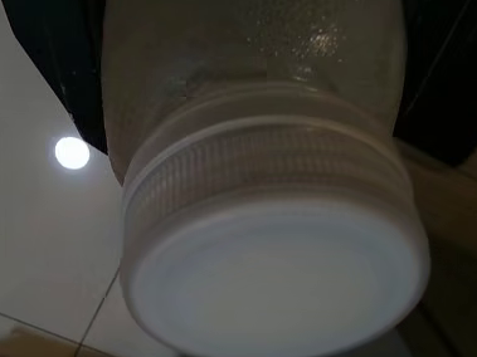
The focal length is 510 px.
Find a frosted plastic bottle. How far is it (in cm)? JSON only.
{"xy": [254, 45], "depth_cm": 6.4}
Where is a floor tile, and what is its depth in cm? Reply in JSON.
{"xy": [108, 336], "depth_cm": 92.2}
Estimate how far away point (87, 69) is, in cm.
7.3
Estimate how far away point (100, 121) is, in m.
0.078
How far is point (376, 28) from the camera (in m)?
0.066
